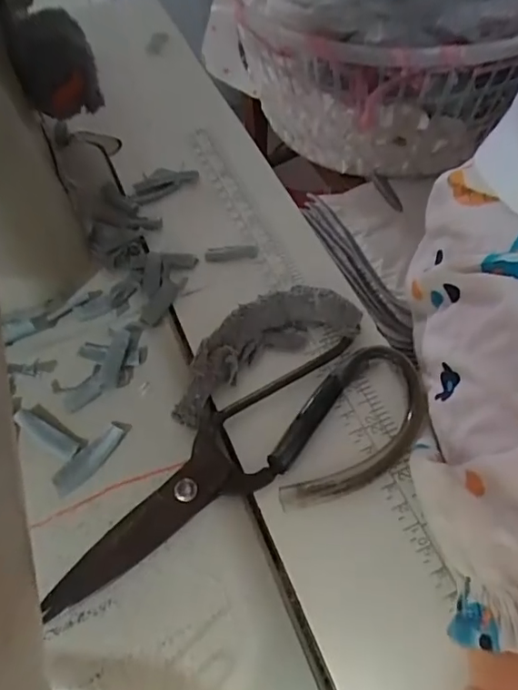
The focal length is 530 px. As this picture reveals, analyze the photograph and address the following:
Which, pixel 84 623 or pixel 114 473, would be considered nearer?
pixel 84 623

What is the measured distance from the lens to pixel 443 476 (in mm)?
204

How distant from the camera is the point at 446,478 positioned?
20.2 cm

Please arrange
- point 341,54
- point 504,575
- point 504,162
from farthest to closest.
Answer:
point 341,54 → point 504,162 → point 504,575

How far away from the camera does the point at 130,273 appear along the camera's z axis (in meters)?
0.314

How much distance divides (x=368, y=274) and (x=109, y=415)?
0.428 meters

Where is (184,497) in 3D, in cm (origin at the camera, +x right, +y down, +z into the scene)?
(-3.3, 6.9, 23.8)

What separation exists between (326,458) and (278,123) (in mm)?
670

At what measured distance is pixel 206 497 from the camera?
0.787ft

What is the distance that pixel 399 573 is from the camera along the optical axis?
22.8cm

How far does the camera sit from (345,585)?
0.228 m

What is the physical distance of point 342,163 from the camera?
73.4cm

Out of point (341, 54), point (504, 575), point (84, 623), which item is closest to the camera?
point (504, 575)

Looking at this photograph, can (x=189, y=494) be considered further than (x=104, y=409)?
No

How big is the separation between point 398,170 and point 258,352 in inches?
21.39

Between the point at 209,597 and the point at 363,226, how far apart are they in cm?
52.6

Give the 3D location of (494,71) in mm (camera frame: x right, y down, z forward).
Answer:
(251, -291, 560)

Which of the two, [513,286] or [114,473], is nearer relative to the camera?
[513,286]

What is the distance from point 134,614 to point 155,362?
0.397ft

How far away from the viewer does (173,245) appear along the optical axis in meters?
0.328

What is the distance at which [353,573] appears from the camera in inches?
9.05

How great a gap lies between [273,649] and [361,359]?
0.450 ft

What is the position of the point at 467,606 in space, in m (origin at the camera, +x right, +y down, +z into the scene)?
(0.077, 0.097, 0.195)
